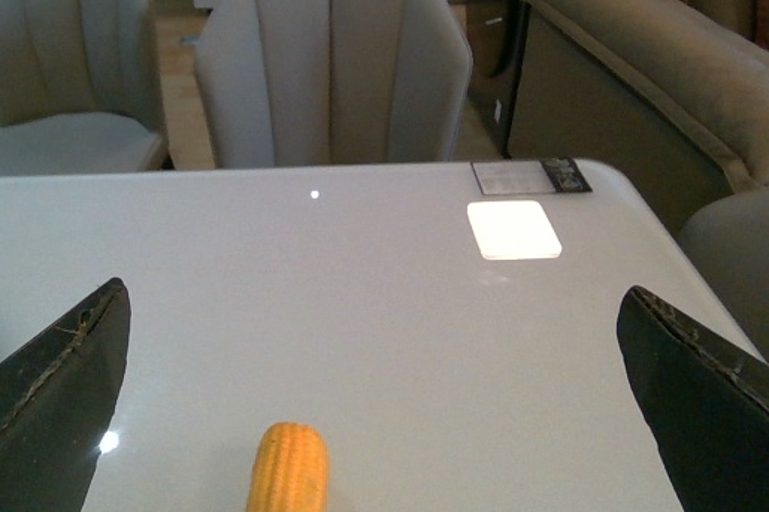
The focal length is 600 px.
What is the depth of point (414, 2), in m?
1.00
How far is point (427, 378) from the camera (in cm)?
50.5
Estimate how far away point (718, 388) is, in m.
0.08
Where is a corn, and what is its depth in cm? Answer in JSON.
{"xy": [290, 475], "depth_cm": 36.5}
